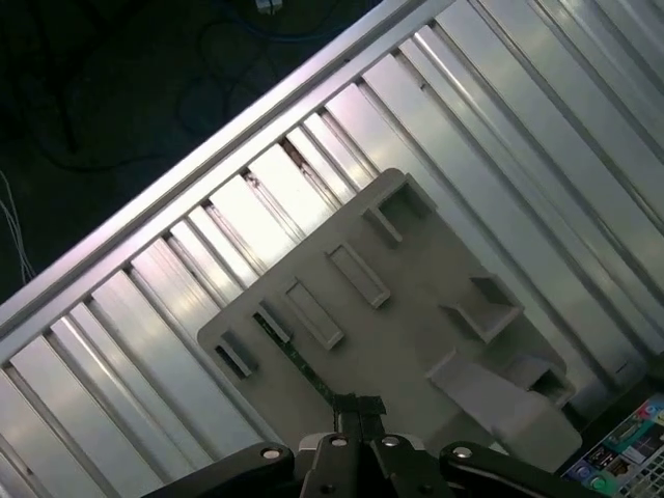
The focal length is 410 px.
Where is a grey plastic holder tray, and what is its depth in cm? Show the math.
Location: (384, 293)
Endpoints: (283, 438), (482, 267)
Apparent size = √((482 − 283)² + (438 − 267)²) = 262 px
True size ≈ 20.2 cm
Depth = focal length × true size / apparent size = 410 × 20.2 / 262 = 31.6 cm
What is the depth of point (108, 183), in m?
1.161
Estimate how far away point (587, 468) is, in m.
0.297
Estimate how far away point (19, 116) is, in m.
1.160
